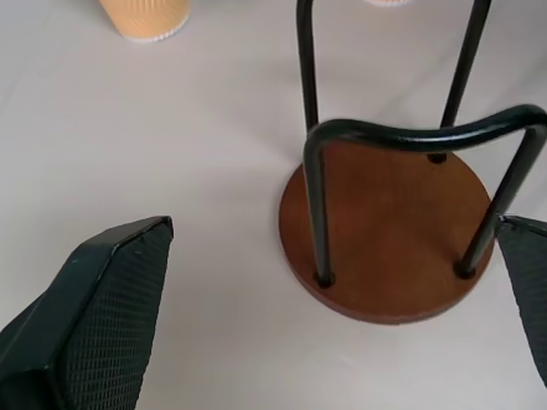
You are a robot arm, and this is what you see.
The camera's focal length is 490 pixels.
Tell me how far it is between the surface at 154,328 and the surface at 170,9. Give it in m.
0.284 metres
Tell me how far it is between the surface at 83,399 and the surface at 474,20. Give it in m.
0.179 metres
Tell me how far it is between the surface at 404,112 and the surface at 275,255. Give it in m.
0.119 metres
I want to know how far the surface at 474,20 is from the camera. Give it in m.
0.179 metres
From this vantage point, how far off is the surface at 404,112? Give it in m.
0.291 metres
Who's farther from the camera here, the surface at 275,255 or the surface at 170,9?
The surface at 170,9
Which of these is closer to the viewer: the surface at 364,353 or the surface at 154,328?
The surface at 154,328
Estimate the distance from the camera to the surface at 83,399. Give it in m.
0.065 metres
